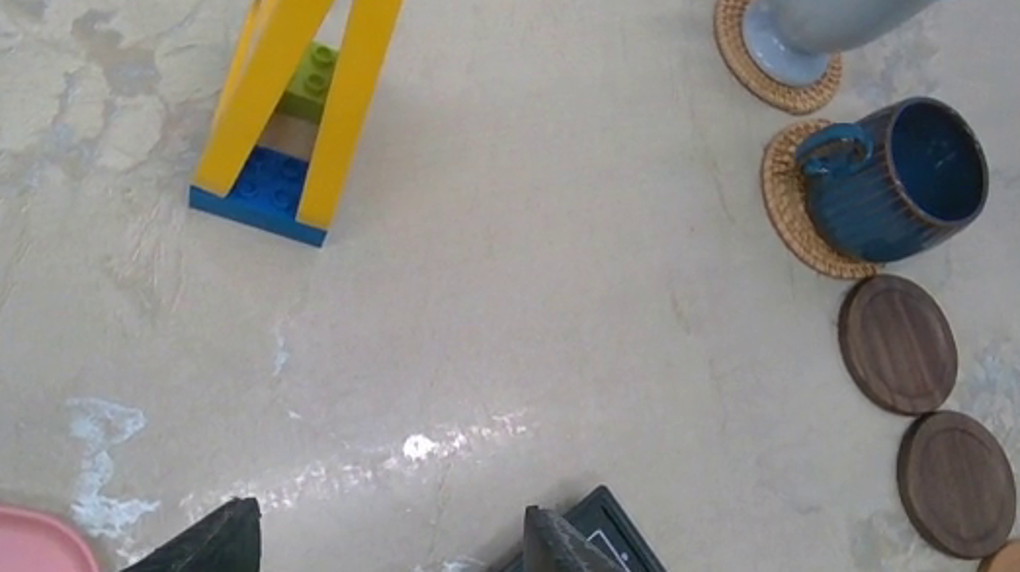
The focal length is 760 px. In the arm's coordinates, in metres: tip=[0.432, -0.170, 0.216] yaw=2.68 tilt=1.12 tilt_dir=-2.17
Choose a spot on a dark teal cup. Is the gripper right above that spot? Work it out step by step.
Dark teal cup: pixel (895, 178)
Where the gripper would land: (281, 564)
Offset right in the picture ~ 0.305 m
Offset up in the picture ~ 0.202 m
Picture right, in the arm's axes = (cos(yaw), sin(yaw)) = (cos(2.68), sin(2.68)) = (-0.895, 0.445)
Picture up, in the arm's axes = (-sin(yaw), cos(yaw)) = (-0.445, -0.895)
Move = offset right * picture right + offset up * picture up = 0.305 * (-0.895, 0.445) + 0.202 * (-0.445, -0.895) = (-0.363, -0.045) m
Target = tip + move = (0.432, -0.170) + (-0.363, -0.045) = (0.069, -0.215) m
Length of the move = sqrt((-0.363)**2 + (-0.045)**2) = 0.366 m
Lined up (within 0.02 m)? 0.366 >= 0.02, so no
